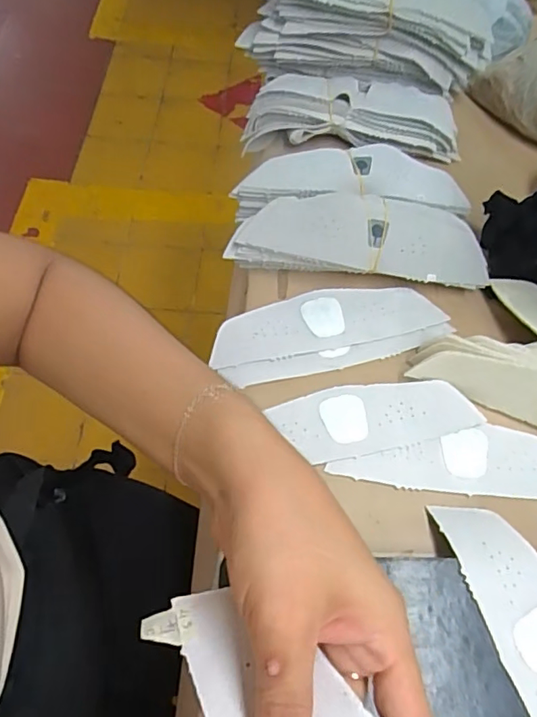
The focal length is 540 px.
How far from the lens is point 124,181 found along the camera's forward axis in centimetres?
151.9

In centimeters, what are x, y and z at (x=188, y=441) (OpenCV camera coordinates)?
(-3.6, 3.7, 24.1)

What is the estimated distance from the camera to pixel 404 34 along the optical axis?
0.508 metres

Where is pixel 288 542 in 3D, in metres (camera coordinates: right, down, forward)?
(0.007, 0.067, 0.195)

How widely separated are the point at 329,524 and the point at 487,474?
0.226m

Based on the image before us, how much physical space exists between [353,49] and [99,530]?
52.6cm

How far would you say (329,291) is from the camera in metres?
0.456

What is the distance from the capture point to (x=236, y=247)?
44.6cm

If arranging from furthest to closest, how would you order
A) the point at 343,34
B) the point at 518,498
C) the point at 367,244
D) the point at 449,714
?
the point at 343,34 > the point at 367,244 > the point at 518,498 > the point at 449,714

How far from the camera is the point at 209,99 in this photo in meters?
1.653

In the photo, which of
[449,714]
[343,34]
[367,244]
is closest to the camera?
[449,714]

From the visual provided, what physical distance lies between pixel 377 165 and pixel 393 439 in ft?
0.789

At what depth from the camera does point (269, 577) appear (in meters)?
0.189

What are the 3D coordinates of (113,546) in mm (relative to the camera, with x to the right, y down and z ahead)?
(-142, 172, 495)

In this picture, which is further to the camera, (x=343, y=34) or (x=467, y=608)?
(x=343, y=34)

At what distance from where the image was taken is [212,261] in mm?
1393

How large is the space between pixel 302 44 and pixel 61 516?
0.500 m

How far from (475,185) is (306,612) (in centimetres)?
51.7

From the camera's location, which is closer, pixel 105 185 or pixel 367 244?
pixel 367 244

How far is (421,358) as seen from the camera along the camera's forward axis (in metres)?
0.411

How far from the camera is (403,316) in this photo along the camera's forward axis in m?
0.449

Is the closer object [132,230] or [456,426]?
[456,426]

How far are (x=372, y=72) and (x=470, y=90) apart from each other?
119mm
